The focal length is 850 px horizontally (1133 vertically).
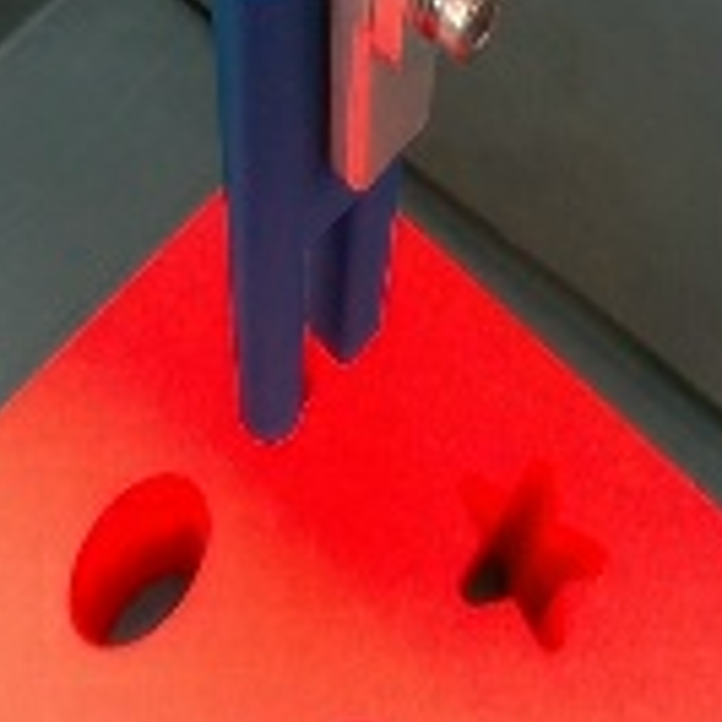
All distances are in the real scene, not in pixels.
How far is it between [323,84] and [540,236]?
0.192 m

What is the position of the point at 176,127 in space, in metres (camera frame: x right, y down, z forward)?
(-0.073, -0.069, 0.326)

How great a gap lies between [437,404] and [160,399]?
0.074 metres

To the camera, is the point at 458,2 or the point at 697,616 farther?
the point at 697,616

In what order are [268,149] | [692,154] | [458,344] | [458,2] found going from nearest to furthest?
[458,2] < [268,149] < [458,344] < [692,154]

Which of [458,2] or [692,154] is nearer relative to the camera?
[458,2]

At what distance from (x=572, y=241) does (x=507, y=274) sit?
0.081ft

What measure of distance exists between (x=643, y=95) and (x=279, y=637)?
0.187 m

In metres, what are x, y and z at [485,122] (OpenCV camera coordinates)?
(0.046, -0.067, 0.314)

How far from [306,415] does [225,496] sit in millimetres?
27

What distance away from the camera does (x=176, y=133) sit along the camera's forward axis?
0.326 meters

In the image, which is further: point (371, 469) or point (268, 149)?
point (371, 469)

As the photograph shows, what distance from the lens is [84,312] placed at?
0.287m

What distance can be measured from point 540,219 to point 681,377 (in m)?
0.062

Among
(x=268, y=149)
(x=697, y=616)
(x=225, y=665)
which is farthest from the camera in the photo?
(x=697, y=616)

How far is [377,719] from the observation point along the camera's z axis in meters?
0.197

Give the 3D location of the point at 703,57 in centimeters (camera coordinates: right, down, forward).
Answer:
(11.3, -7.6, 28.4)

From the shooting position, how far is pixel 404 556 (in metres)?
0.213

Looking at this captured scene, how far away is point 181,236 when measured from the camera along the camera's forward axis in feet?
0.801

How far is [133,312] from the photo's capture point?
232mm

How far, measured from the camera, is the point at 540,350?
0.244 meters

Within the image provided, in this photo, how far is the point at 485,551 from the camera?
240mm

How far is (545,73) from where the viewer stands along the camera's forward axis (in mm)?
303
